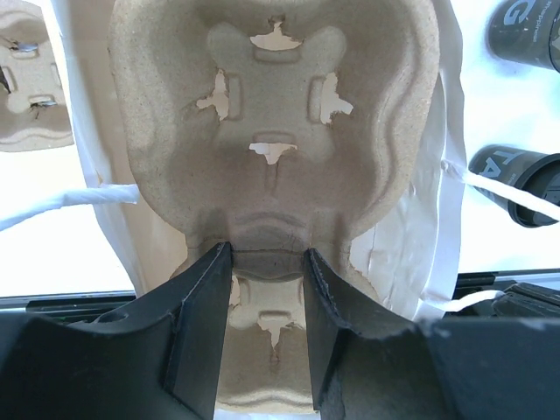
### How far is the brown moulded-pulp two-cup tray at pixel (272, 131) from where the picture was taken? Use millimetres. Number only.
141

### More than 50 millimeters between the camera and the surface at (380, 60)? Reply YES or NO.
YES.

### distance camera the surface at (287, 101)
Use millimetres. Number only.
134

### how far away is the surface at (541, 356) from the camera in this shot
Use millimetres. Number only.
31

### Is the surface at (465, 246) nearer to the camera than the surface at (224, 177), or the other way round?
surface at (224, 177)

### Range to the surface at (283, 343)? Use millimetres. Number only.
167

